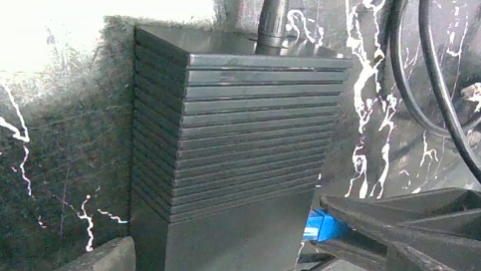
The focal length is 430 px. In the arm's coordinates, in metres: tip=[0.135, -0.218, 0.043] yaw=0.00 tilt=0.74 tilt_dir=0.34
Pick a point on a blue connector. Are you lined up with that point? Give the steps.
Blue connector: pixel (325, 228)
Spot straight below the gripper: (245, 238)
Error right in the image ≈ 0.052 m
Error up in the image ≈ -0.030 m, ignoring height (the point only appears above the landing spot because of the viewpoint)
Image right, in the arm's axes = (cos(yaw), sin(yaw)) = (cos(0.00), sin(0.00)) = (1.000, 0.000)
Image up, in the arm's axes = (-sin(yaw), cos(yaw)) = (0.000, 1.000)
Move = error right · image right + error up · image up = 0.052 · (1.000, 0.000) + (-0.030) · (0.000, 1.000) = (0.052, -0.030) m
Goal = tip + move = (0.135, -0.218) + (0.052, -0.030) = (0.187, -0.248) m
Length of the move = √(0.052² + (-0.030)²) = 0.060 m
Lined up (within 0.02 m)? 0.060 ≥ 0.02, so no
